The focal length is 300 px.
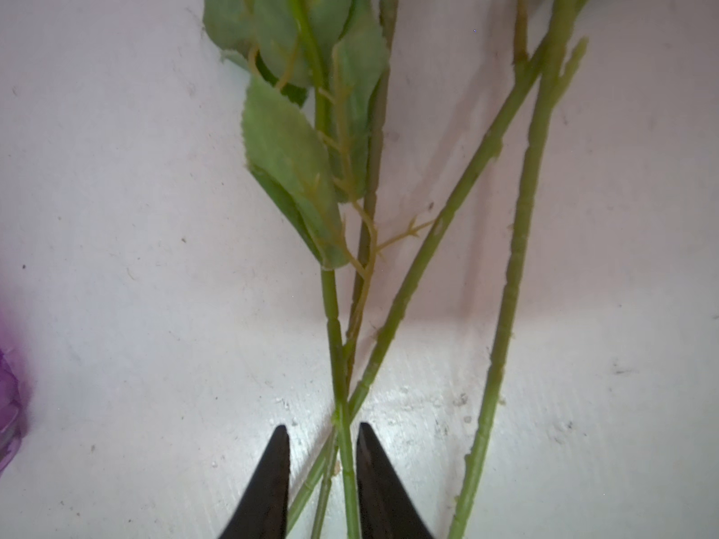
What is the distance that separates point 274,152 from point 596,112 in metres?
0.112

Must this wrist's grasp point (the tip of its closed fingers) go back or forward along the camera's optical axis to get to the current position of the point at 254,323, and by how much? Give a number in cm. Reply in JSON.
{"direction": "forward", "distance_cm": 3.8}

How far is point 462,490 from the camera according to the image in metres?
0.138

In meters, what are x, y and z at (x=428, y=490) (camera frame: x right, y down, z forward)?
(0.029, 0.091, 0.139)

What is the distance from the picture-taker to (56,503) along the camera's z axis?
0.150 m

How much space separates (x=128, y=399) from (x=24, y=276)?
8.0 centimetres

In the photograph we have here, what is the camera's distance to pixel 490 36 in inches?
4.48

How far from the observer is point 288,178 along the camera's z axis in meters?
0.083

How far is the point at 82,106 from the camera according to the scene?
0.394 feet

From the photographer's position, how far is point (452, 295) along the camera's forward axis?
0.127 m

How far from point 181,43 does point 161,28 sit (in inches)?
0.44

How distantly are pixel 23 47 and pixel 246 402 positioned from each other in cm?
18.7

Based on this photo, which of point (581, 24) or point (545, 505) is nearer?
point (581, 24)

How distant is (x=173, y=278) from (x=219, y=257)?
0.025 meters

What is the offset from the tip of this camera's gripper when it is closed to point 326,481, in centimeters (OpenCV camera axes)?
(-0.2, 4.3, 4.7)

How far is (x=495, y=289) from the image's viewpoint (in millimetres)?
126

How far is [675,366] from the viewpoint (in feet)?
0.417

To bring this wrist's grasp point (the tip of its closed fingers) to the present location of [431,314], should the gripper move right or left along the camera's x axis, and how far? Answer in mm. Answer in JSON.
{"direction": "right", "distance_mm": 43}

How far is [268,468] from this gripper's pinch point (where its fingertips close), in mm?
23

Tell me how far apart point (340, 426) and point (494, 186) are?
0.111 metres

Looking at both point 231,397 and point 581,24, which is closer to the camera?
point 581,24

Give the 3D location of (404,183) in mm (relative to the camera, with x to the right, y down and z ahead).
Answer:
(16, -32, 122)

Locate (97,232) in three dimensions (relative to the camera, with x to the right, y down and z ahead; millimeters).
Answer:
(-125, -16, 127)

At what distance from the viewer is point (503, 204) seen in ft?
0.398
